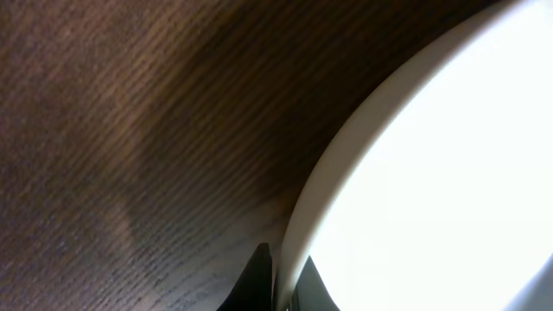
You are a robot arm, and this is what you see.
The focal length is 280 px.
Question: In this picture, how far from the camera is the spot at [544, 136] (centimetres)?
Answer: 11.8 centimetres.

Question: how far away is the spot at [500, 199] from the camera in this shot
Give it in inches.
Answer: 4.9 inches.

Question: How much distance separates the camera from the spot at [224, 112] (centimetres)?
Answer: 9.3 centimetres.

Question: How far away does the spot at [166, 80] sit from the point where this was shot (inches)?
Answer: 3.4 inches.

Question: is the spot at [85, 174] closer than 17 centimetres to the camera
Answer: Yes.

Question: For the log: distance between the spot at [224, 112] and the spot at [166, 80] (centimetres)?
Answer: 2.0 centimetres.

